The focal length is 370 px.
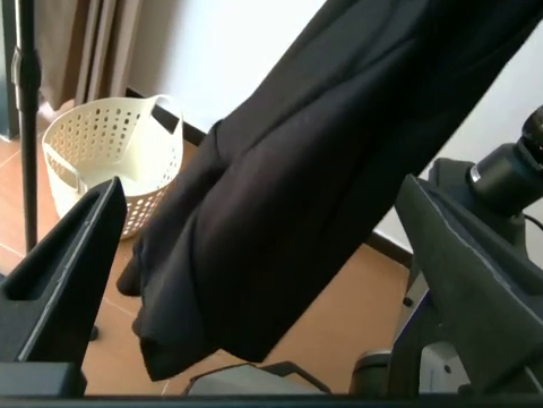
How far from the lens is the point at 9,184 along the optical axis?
44.19 inches

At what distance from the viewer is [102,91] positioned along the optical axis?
133.3cm

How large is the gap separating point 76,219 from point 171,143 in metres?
1.100

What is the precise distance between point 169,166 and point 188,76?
42.3 cm

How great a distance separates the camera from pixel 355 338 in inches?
54.01

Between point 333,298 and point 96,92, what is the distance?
3.854 ft

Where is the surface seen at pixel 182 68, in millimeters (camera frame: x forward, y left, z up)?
(1369, 340, 515)

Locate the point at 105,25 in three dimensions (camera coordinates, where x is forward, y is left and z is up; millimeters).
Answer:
(1119, 529, 569)

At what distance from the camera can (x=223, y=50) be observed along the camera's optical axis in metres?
1.291

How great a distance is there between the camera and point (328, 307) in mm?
1402

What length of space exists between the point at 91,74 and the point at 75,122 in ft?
0.946

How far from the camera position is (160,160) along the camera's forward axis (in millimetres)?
1226

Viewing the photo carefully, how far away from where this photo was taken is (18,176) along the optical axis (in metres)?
1.152

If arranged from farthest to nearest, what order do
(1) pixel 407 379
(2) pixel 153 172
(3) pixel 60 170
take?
(2) pixel 153 172 → (3) pixel 60 170 → (1) pixel 407 379

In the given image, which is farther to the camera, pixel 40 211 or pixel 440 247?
pixel 40 211

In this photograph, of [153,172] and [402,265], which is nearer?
[153,172]

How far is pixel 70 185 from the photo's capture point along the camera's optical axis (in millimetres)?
937

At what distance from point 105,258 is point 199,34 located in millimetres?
1311

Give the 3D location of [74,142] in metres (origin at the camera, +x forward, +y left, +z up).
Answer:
(1.099, 0.622, 0.195)

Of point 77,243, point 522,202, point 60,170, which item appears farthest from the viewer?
point 60,170

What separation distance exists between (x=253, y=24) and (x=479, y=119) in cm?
79.6

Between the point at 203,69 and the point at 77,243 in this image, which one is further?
the point at 203,69

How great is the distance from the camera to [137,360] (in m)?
1.010
